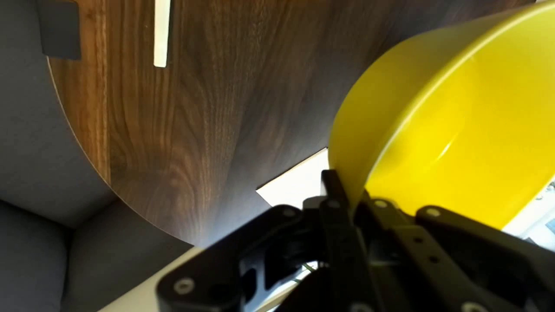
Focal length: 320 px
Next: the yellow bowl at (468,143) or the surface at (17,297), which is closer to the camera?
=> the yellow bowl at (468,143)
